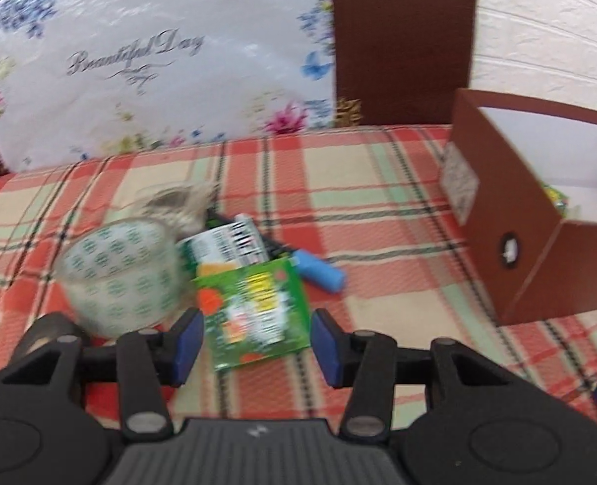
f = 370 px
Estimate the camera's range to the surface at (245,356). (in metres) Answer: The surface at (245,356) sits about 0.203 metres away.
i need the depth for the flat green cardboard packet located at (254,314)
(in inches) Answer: It's roughly 8.4 inches from the lens.
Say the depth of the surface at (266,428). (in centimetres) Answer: Around 6.0 centimetres.
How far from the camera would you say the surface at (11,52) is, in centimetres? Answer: The depth is 30.1 centimetres.
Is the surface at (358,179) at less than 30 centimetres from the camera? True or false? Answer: False
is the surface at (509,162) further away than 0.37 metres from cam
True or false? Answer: False
